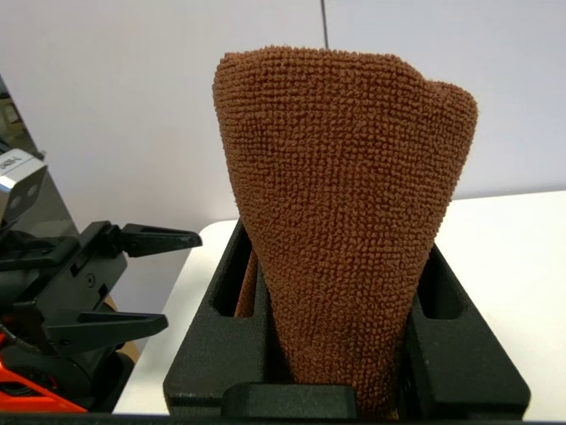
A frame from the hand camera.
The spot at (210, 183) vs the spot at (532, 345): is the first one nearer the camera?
No
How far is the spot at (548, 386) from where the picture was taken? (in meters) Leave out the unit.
0.299
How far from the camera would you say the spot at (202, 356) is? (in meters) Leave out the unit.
0.068
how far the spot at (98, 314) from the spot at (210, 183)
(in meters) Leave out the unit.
0.341
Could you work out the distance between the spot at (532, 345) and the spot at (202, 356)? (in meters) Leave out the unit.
0.366
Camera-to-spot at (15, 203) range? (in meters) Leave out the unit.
0.258
